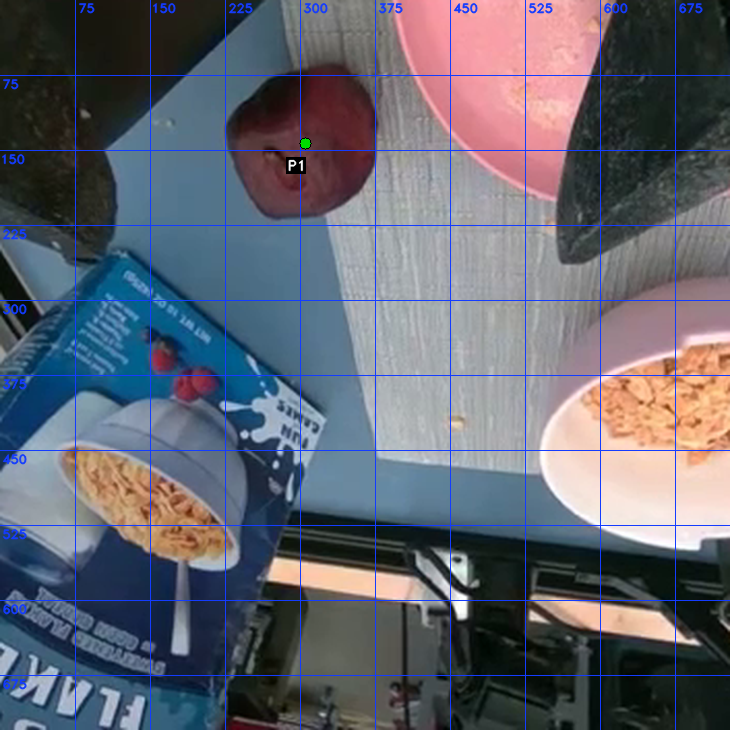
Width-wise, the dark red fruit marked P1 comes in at 7 centimetres.
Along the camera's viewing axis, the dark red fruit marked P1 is 27 centimetres out.
